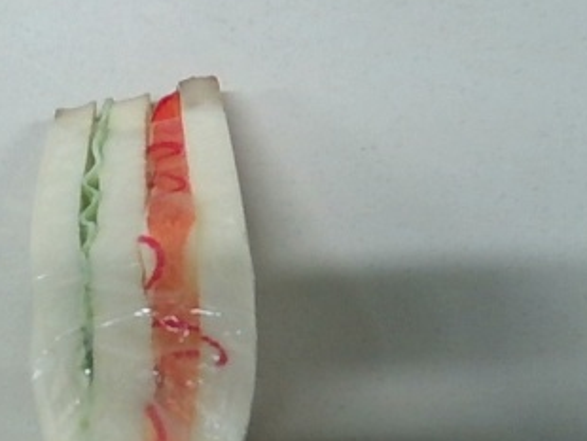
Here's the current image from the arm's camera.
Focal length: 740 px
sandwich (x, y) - (x=144, y=364)
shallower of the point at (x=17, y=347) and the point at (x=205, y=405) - the point at (x=205, y=405)
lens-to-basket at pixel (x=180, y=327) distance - not in this picture
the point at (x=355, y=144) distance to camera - 22cm
